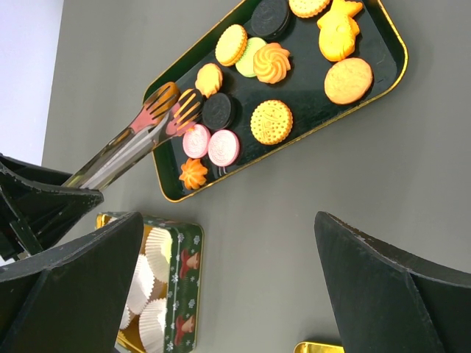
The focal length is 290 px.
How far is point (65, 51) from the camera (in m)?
0.641
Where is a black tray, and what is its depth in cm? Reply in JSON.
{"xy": [380, 44], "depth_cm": 25.9}
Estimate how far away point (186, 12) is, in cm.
41.6
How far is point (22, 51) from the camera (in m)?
0.662
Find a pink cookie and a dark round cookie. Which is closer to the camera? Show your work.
Pink cookie: pixel (223, 148), depth ≈ 34.8 cm
Dark round cookie: pixel (270, 16), depth ≈ 31.3 cm
Depths: 31.3 < 34.8
Closer to the camera: dark round cookie
